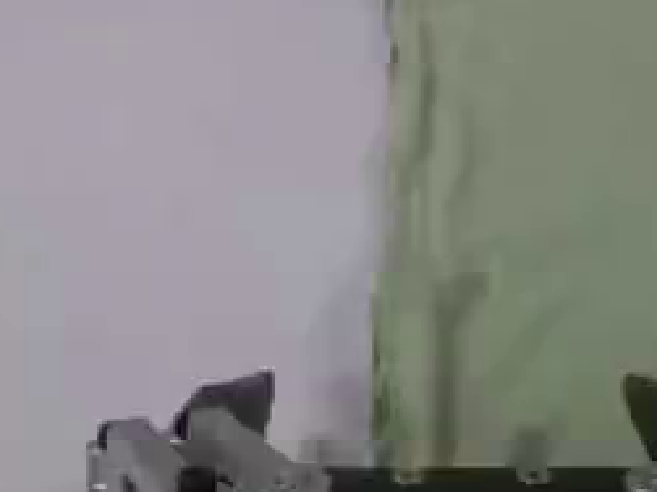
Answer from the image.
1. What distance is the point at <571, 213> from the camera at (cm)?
31.1 cm
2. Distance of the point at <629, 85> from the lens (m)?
0.371 m
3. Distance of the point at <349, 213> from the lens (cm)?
31.6 cm
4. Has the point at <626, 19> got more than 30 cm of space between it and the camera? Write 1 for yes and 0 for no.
1
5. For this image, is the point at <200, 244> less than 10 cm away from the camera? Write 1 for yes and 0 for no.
0
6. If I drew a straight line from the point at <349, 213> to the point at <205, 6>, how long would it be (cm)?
18.1 cm
